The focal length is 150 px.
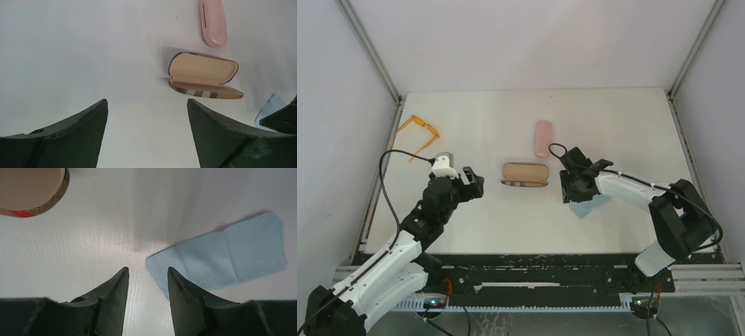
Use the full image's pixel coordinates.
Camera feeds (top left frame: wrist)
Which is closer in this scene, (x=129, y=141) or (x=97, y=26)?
(x=129, y=141)

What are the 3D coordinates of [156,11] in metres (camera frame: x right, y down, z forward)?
(0.018, -0.175, 0.356)

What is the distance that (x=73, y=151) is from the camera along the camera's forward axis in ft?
0.264

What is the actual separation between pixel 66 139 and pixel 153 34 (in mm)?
299

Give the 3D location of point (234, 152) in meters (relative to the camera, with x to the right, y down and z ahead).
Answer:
(0.038, 0.031, 0.068)

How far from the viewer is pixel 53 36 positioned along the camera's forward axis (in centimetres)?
26.4

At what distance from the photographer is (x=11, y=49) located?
237 millimetres

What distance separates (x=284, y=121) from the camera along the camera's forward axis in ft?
0.947

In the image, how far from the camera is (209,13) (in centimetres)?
36.9

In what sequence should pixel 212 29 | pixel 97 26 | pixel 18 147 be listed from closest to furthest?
1. pixel 18 147
2. pixel 97 26
3. pixel 212 29

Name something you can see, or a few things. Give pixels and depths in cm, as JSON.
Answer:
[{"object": "brown case", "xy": [203, 73], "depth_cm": 32.2}]

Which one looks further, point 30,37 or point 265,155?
point 30,37

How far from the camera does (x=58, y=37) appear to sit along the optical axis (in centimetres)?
26.6

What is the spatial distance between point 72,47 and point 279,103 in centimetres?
52.0

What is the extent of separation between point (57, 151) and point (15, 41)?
0.879 ft

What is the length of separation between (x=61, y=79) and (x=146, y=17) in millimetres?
221

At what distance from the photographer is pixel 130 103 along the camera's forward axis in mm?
273

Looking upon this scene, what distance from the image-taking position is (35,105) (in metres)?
0.226
